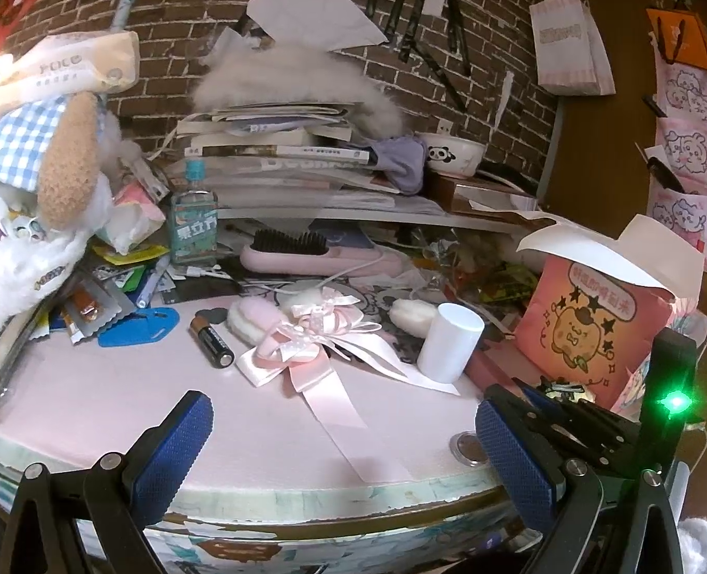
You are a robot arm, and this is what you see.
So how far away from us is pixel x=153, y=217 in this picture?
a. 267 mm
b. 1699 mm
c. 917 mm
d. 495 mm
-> a
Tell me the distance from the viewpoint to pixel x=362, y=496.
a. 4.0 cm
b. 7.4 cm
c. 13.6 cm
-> c
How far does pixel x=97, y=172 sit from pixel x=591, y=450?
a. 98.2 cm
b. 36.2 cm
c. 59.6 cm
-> b
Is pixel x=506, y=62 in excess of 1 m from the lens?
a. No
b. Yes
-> a
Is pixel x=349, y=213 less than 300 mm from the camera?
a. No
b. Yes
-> a
